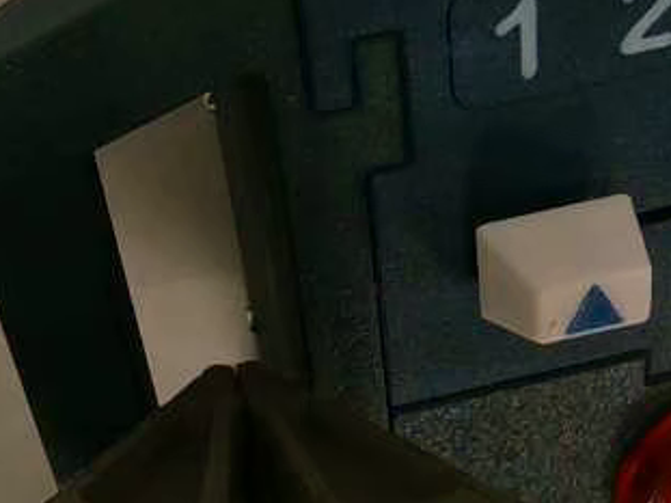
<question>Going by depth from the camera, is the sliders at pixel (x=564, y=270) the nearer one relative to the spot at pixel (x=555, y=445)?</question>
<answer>Yes</answer>
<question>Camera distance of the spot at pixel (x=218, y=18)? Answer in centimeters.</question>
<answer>Its depth is about 10.0 centimeters.</answer>
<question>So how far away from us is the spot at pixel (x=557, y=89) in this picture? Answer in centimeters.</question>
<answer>Close to 11.5 centimeters.</answer>
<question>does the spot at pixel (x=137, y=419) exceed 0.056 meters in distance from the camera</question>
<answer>Yes</answer>
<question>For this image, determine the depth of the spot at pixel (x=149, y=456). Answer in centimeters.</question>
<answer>The spot at pixel (x=149, y=456) sits about 10.0 centimeters away.</answer>
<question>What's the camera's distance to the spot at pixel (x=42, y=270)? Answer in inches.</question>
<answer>That's 4.3 inches.</answer>
